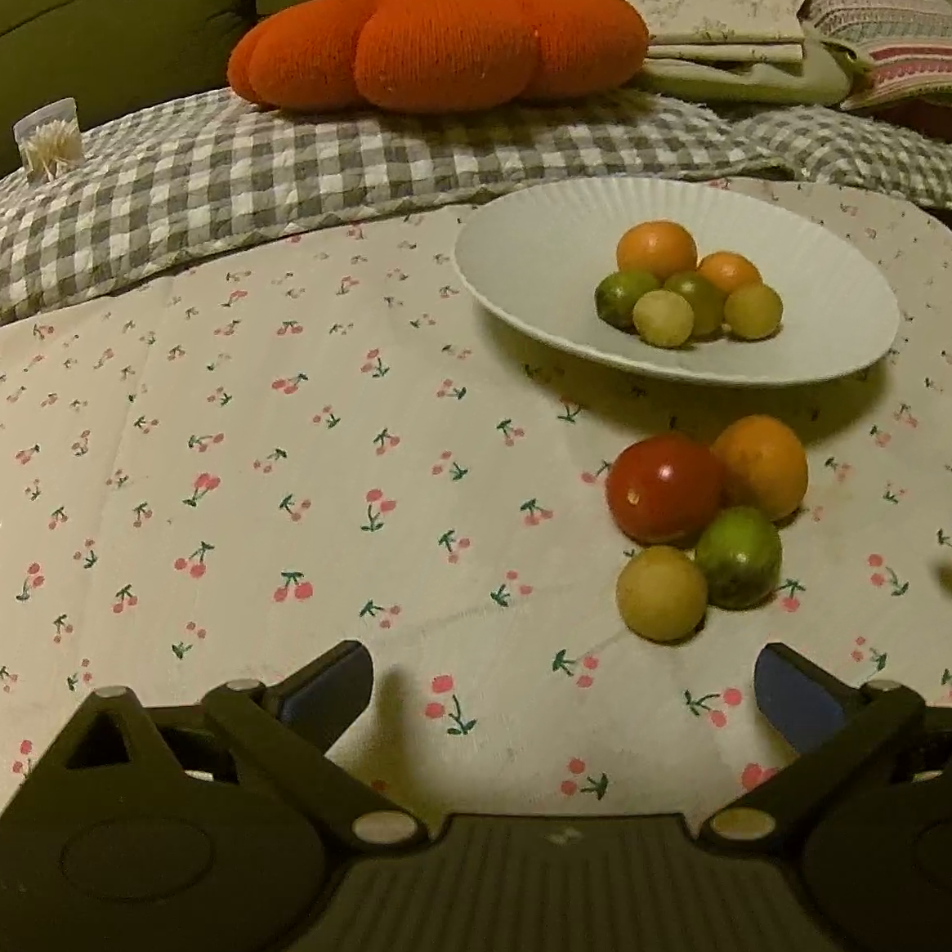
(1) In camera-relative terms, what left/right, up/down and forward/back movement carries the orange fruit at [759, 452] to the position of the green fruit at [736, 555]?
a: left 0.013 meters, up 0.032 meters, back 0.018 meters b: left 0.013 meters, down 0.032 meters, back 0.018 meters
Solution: b: left 0.013 meters, down 0.032 meters, back 0.018 meters
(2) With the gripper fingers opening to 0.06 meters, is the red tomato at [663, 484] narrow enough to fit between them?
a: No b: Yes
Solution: b: Yes
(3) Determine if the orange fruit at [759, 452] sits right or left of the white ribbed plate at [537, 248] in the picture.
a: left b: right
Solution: b: right
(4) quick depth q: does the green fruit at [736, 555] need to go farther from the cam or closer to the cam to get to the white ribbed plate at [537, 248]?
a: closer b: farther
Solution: b: farther
